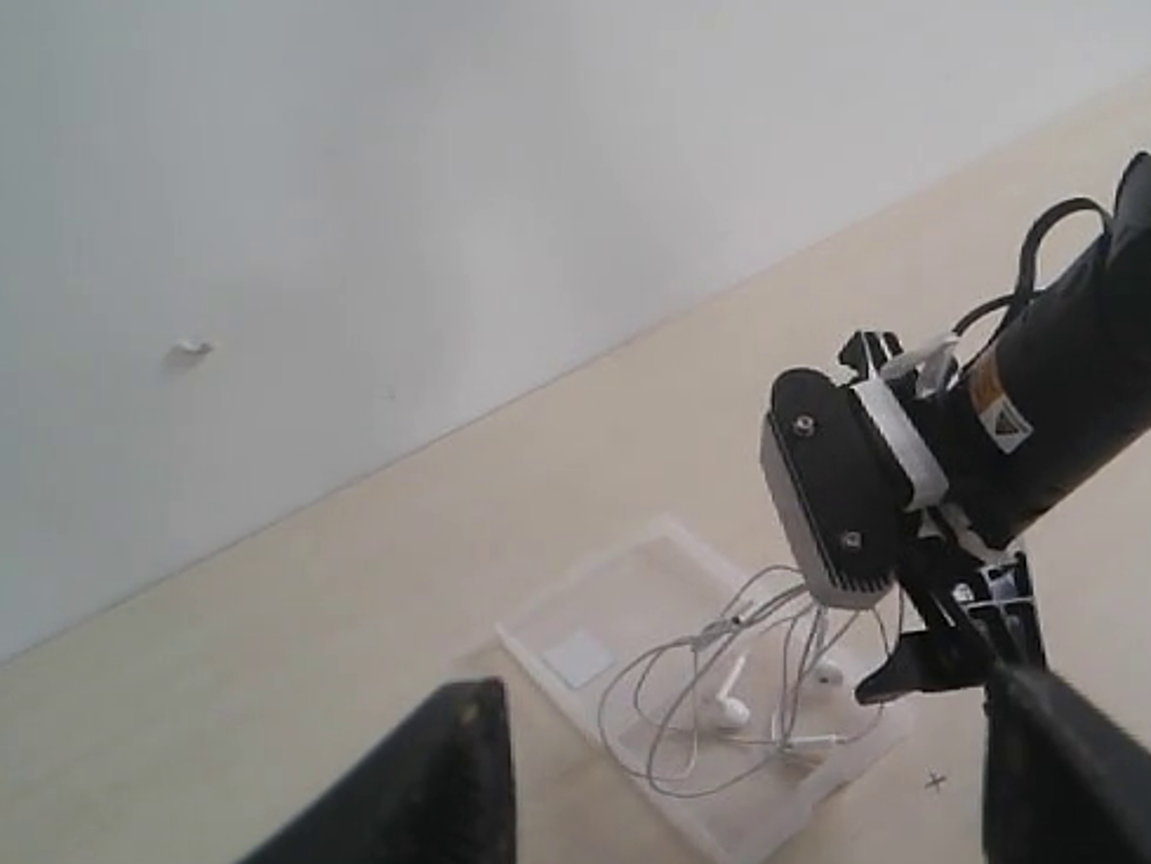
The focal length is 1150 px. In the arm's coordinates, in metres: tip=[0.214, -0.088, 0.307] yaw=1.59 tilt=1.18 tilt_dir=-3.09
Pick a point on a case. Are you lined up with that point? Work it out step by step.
Case: pixel (754, 832)
Where the gripper would land if it went straight down: below the image
Error right in the image: about -0.023 m
Error up in the image: about 0.182 m
Image right, in the arm's axes = (cos(yaw), sin(yaw)) = (cos(1.59), sin(1.59)) = (-0.019, 1.000)
Image up, in the arm's axes = (-sin(yaw), cos(yaw)) = (-1.000, -0.019)
Move = error right * image right + error up * image up = -0.023 * (-0.019, 1.000) + 0.182 * (-1.000, -0.019) = (-0.182, -0.026) m
New position = tip + move = (0.214, -0.088) + (-0.182, -0.026) = (0.032, -0.114) m
Length of the move = sqrt((-0.182)^2 + (-0.026)^2) = 0.184 m
Lined up (within 0.02 m)? 0.184 >= 0.02, so no
